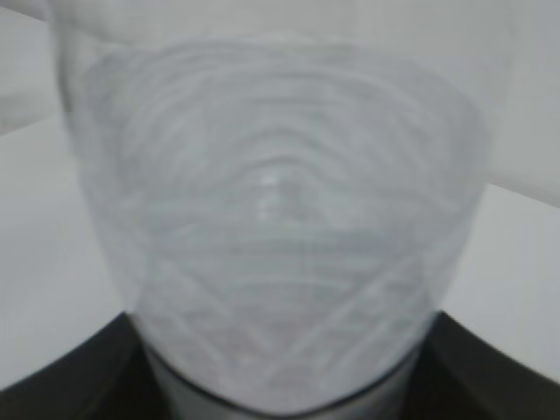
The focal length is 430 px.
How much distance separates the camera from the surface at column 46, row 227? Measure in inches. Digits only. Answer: 13.0
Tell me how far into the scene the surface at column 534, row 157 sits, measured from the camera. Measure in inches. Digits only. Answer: 15.4
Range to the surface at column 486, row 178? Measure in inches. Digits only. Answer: 16.5
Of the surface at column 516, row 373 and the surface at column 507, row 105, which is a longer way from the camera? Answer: surface at column 507, row 105
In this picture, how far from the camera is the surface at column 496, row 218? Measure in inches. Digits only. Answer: 15.2
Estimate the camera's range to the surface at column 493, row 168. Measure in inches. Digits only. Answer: 16.6
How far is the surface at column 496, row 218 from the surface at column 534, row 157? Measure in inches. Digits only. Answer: 2.6
